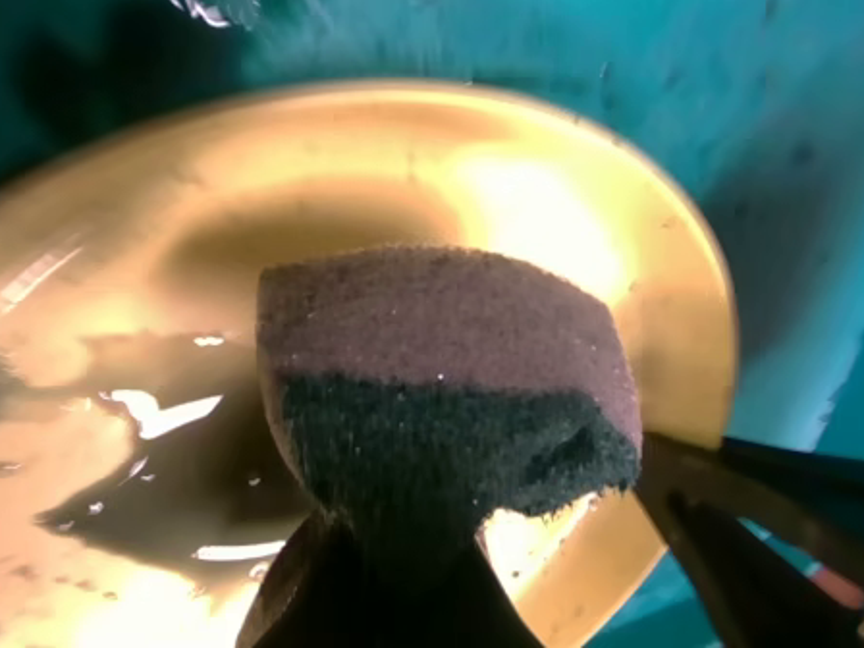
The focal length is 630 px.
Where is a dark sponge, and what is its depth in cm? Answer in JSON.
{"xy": [448, 388], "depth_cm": 7.2}
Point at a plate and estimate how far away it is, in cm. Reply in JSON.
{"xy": [80, 486], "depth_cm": 11.7}
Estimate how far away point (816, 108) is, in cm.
14.3
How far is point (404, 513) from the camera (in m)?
0.070
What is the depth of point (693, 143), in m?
0.134
